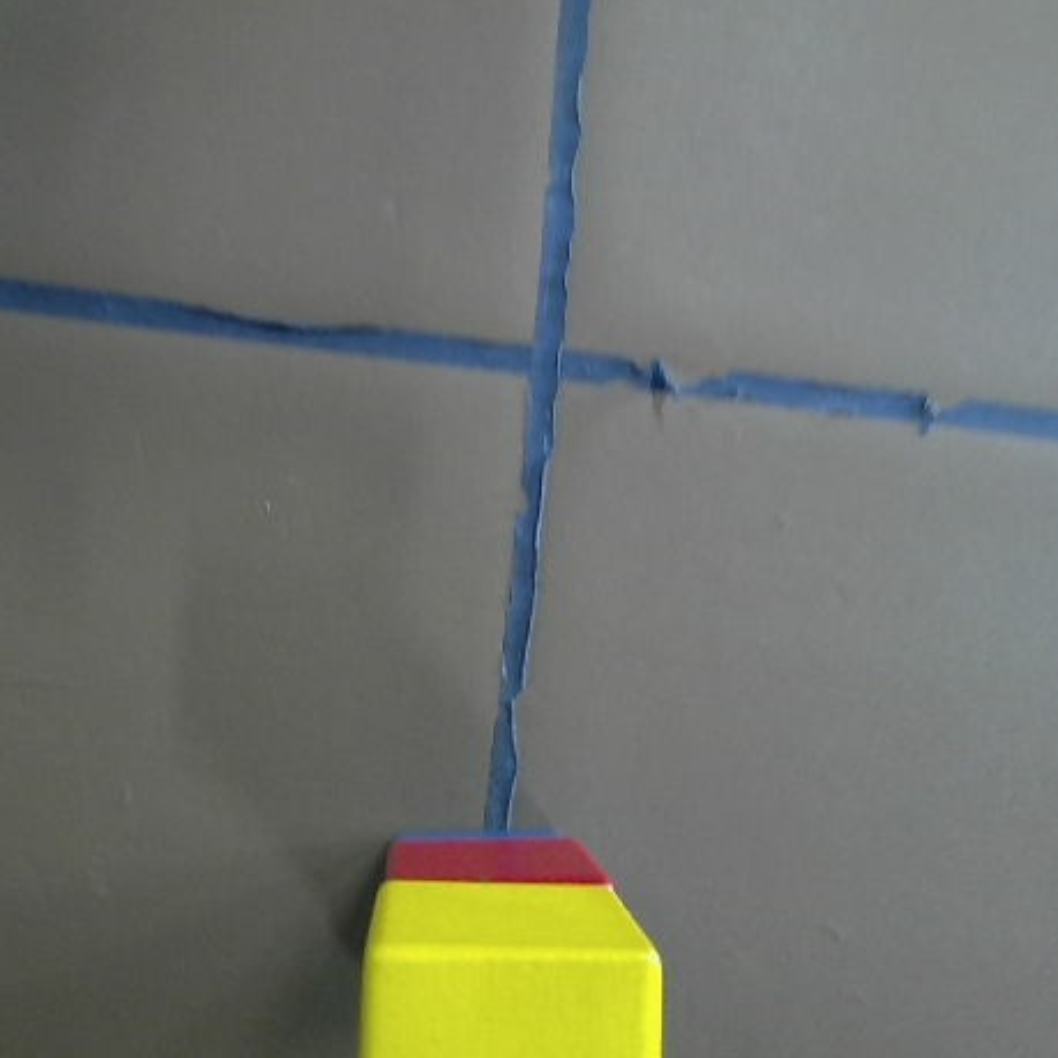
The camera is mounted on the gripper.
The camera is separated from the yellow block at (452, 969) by 21.1 cm.
